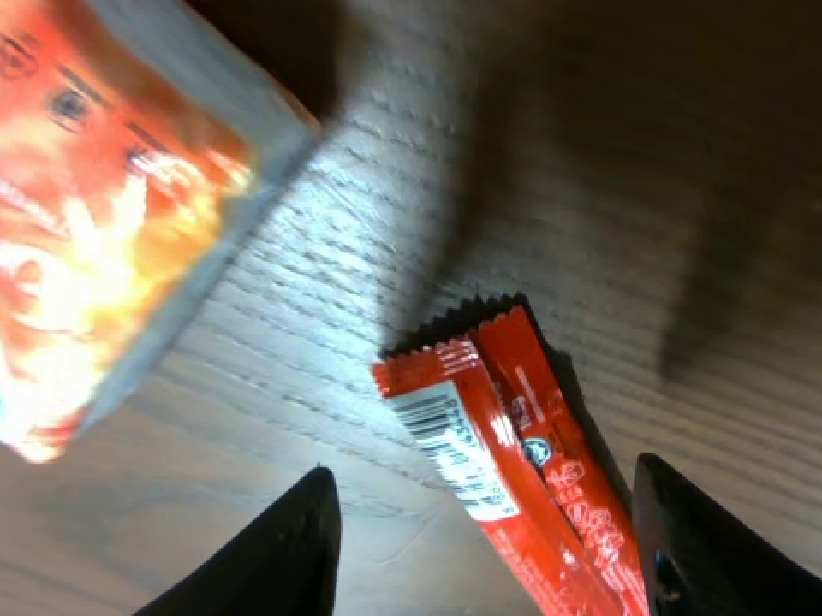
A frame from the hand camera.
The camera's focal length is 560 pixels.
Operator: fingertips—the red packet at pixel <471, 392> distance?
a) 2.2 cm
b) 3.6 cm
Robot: a)
